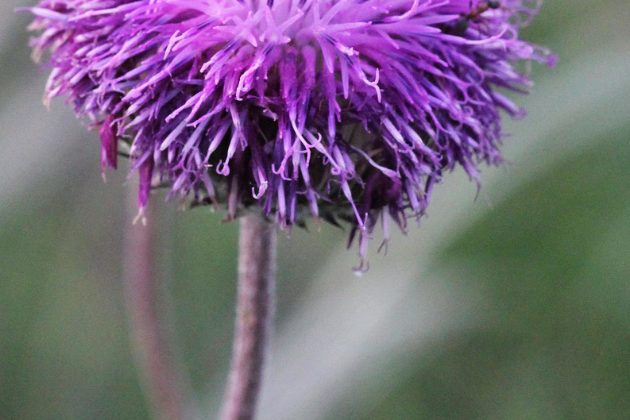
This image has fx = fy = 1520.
[request] What's the camera's distance to the purple floret at (x=289, y=32)?
A) 5.6 in
B) 18.4 in
C) 12.4 in
D) 8.3 in
[reply] A
